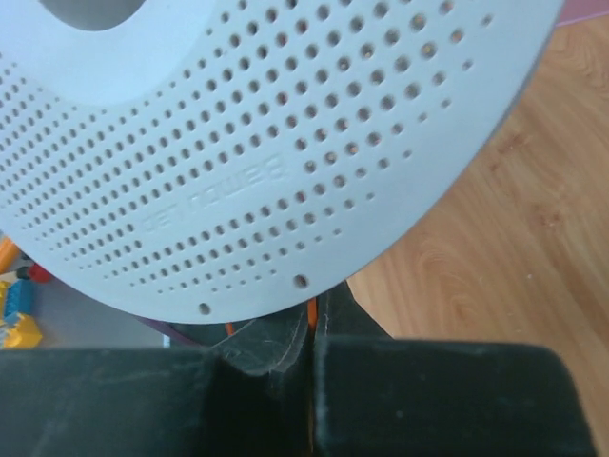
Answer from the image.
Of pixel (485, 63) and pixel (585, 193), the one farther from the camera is pixel (585, 193).
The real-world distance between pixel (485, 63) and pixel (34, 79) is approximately 4.1 inches.
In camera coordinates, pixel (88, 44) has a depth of 3.8 inches.
